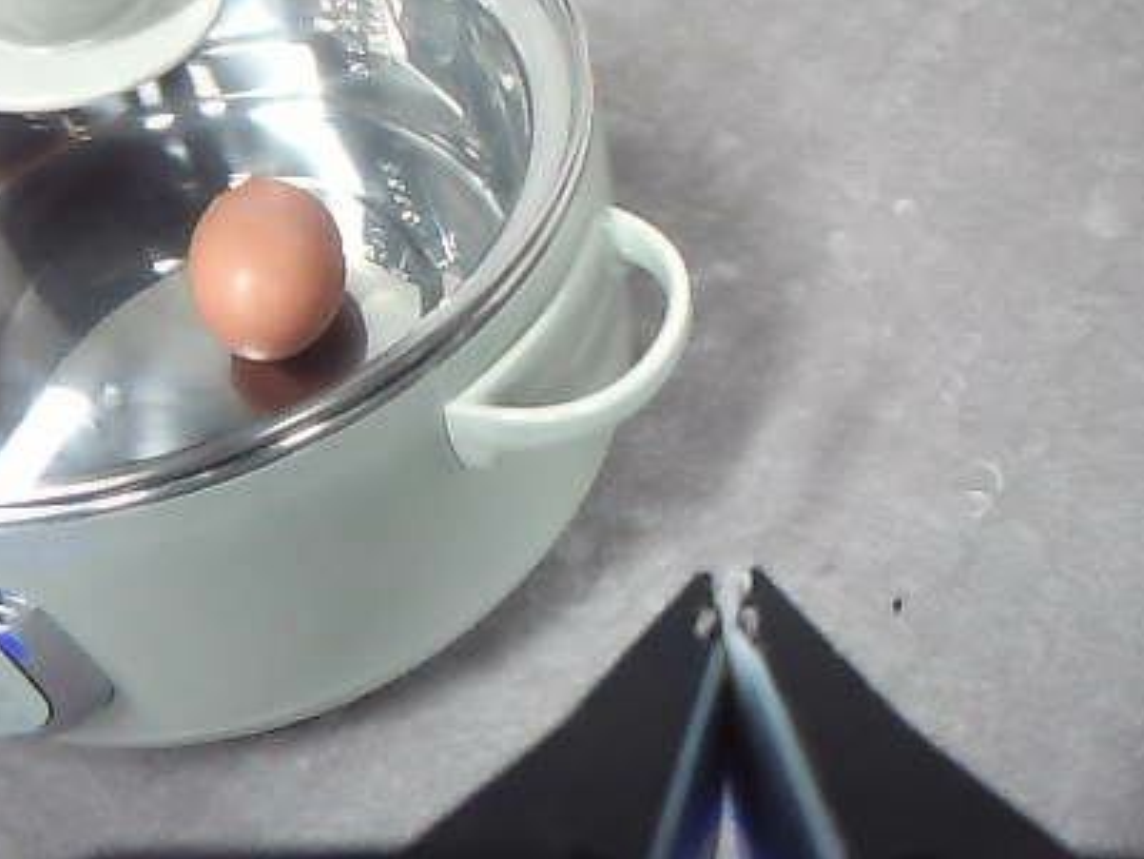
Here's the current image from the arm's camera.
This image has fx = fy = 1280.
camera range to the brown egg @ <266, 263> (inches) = 14.1
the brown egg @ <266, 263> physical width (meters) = 0.044
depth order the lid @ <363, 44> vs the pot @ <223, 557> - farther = lid
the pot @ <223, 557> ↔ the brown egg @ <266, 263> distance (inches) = 4.3
